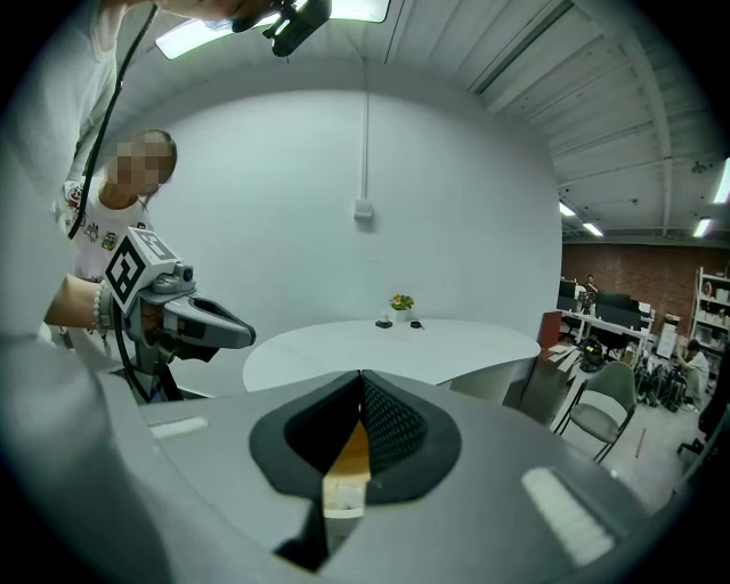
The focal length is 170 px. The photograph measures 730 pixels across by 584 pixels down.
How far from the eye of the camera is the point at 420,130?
81.4 cm

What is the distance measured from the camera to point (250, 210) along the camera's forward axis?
775 millimetres

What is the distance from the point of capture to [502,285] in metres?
1.009

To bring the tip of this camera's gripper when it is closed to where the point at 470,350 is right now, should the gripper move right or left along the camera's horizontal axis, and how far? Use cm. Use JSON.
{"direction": "right", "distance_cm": 40.9}

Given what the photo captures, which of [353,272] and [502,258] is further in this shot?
[502,258]

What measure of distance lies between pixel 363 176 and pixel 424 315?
841mm

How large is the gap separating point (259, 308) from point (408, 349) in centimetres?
77.8

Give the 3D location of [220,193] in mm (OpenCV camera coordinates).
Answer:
(-810, -528, 734)

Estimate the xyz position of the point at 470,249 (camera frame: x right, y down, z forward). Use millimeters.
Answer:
(645, -230, 944)

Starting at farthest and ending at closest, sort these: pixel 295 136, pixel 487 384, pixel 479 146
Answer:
pixel 479 146, pixel 295 136, pixel 487 384

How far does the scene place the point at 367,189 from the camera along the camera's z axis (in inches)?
32.88

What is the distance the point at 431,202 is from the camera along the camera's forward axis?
881 millimetres

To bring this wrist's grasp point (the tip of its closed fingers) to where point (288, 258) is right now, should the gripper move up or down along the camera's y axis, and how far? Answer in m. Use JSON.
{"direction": "up", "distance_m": 0.199}

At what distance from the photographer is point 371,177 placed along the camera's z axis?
828 mm

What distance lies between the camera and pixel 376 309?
92.1 centimetres

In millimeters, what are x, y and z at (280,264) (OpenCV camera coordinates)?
(-434, -118, 832)

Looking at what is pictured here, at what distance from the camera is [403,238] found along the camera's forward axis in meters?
0.890

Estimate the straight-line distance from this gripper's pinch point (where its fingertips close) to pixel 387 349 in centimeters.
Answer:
53.5

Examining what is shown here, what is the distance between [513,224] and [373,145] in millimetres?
1083

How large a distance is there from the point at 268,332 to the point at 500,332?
4.024 feet

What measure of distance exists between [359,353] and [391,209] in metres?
0.721

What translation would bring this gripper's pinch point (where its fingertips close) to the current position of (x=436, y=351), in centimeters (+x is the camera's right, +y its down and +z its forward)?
(26.9, 18.4, 47.6)

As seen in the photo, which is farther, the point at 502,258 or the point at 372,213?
the point at 502,258

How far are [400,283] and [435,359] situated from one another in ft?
1.551

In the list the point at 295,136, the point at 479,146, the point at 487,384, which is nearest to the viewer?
the point at 487,384

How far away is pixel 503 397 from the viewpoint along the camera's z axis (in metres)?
0.601

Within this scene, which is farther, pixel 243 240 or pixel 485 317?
pixel 485 317
